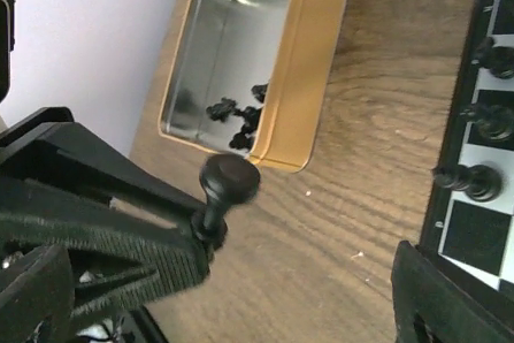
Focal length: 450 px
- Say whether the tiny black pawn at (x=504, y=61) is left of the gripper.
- Nope
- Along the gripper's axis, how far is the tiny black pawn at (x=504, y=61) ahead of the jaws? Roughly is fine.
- Approx. 0.15 m
